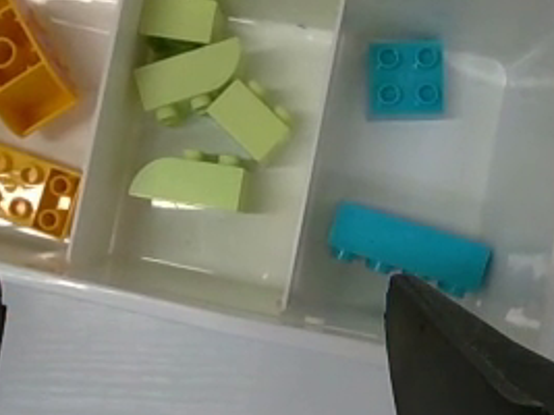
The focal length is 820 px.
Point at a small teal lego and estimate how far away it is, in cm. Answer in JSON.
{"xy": [395, 243], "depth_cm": 32.9}
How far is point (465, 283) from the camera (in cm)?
32.7
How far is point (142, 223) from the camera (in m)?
0.374
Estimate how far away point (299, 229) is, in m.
0.305
